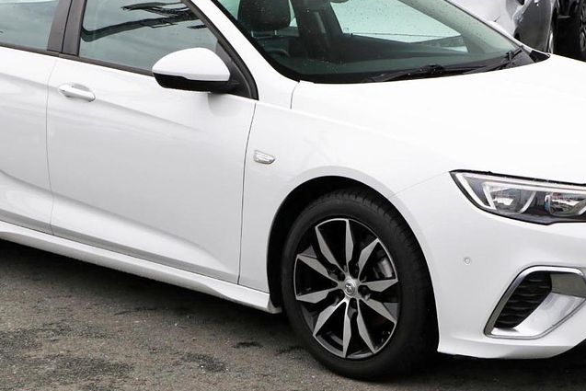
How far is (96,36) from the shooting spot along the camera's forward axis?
5.59m

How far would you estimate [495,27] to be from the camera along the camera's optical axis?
610 cm

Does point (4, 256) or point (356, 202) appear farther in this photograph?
point (4, 256)

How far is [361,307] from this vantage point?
15.5 feet

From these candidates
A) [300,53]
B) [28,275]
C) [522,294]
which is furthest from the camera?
[28,275]

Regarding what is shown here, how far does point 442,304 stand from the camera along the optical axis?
4.48 metres

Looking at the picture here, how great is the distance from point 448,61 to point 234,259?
1201 mm

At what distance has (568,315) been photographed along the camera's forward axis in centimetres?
440

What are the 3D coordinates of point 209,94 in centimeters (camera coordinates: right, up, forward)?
(-32, 38, 509)

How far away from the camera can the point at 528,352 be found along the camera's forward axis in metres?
4.47

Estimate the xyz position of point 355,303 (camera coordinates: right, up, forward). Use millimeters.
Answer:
(219, -376, 4730)

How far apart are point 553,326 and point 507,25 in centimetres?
710

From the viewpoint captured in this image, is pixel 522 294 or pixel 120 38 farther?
pixel 120 38

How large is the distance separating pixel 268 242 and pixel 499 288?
0.94 metres

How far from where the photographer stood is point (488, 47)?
5.73 metres

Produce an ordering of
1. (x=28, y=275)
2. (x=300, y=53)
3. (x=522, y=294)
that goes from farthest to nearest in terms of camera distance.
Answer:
1. (x=28, y=275)
2. (x=300, y=53)
3. (x=522, y=294)

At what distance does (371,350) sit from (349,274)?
0.91 ft

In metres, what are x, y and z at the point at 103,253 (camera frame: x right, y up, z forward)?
(-0.78, -0.24, 5.56)

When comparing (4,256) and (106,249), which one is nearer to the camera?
(106,249)

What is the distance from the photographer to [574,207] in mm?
4343

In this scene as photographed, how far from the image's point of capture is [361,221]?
15.1ft

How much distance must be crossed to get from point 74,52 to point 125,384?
153cm

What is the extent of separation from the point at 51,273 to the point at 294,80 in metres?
1.89
